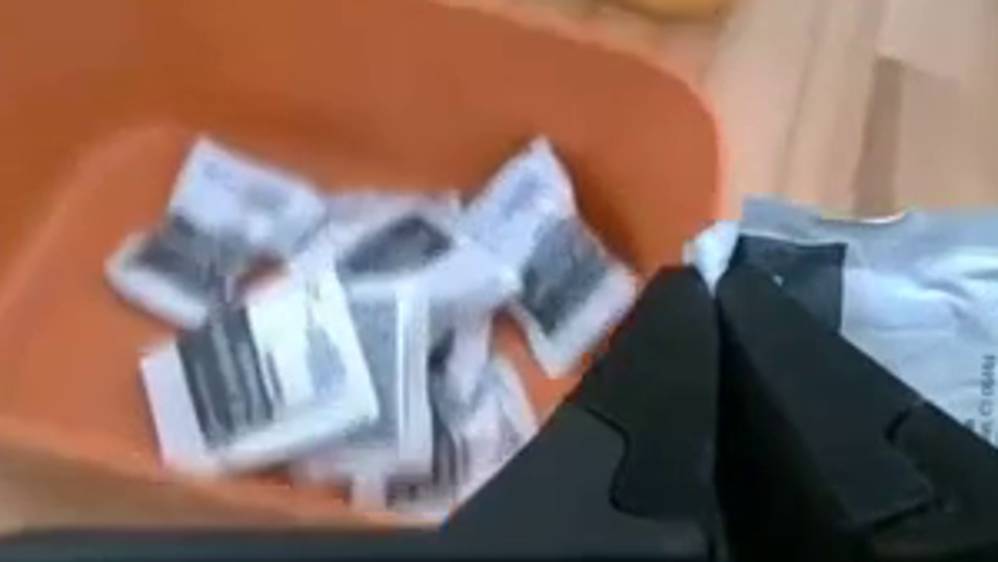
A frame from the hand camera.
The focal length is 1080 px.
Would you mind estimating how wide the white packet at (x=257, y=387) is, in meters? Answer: 0.055 m
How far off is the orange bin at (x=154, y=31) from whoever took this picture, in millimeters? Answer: 323 mm
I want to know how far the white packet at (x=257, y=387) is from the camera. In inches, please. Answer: 11.1 in
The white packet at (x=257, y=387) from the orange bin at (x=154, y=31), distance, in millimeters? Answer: 115 mm
